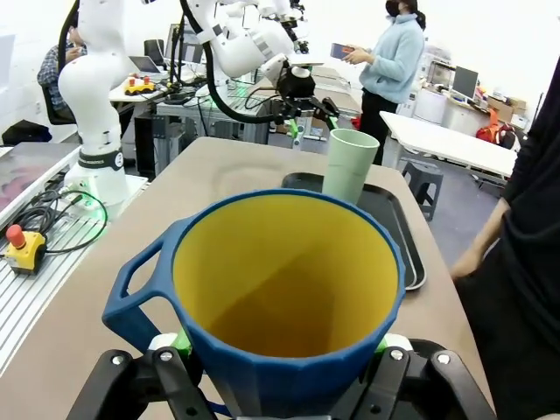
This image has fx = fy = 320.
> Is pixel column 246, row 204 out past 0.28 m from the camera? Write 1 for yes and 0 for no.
0
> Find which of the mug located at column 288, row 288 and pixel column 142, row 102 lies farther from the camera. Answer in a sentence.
Of the pair the mug located at column 288, row 288 and pixel column 142, row 102, the one farther out is pixel column 142, row 102.
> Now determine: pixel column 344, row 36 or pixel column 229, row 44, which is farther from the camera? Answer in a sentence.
Given pixel column 344, row 36 and pixel column 229, row 44, the farther one from the lens is pixel column 344, row 36.
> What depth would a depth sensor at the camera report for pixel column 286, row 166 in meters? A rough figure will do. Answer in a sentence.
Judging by eye, pixel column 286, row 166 is 0.78 m from the camera.
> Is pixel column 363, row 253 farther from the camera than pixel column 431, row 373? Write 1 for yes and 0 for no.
1
